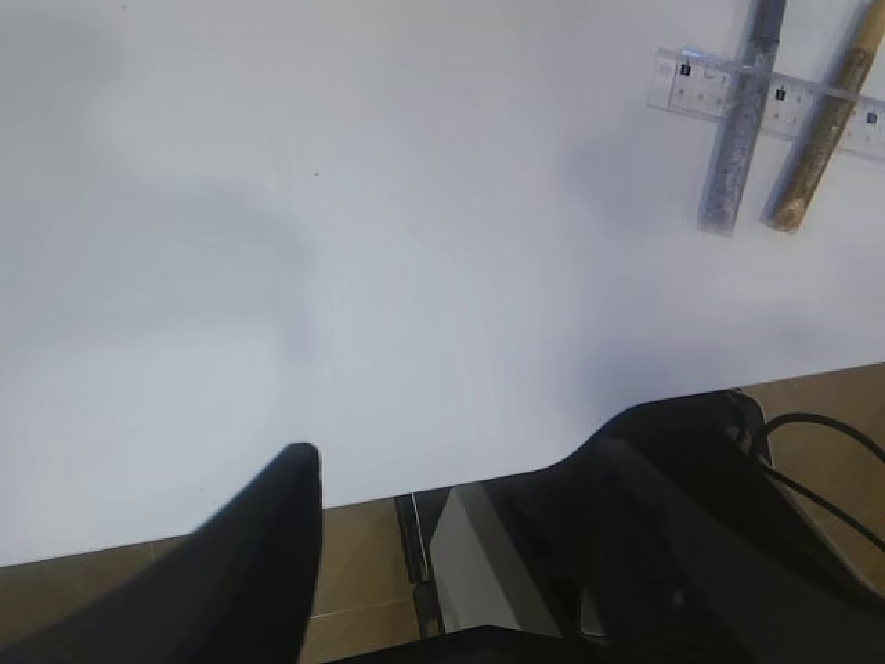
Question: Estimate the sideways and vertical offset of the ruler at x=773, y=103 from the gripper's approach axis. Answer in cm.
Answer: right 16.0 cm / up 4.7 cm

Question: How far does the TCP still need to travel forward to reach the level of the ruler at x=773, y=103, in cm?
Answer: around 25.5 cm

